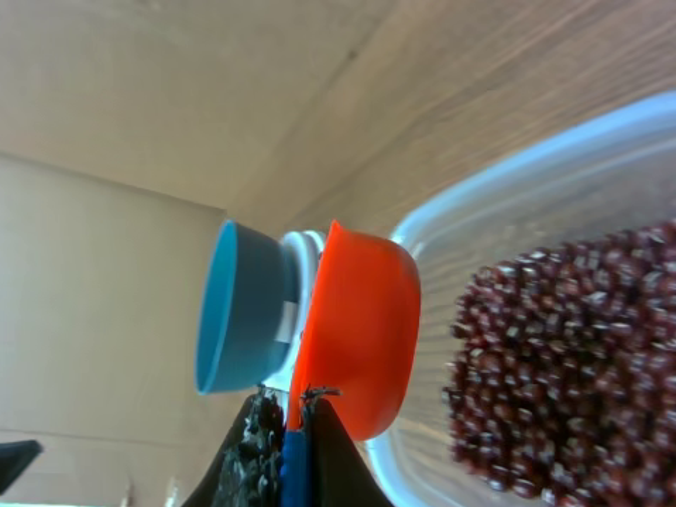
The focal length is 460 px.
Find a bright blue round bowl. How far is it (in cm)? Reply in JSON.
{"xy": [251, 281], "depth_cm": 37.8}
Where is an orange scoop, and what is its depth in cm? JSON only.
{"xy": [357, 345], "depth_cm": 11.4}
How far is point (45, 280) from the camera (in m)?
1.09
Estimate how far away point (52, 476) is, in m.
1.07
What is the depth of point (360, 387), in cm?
11.5
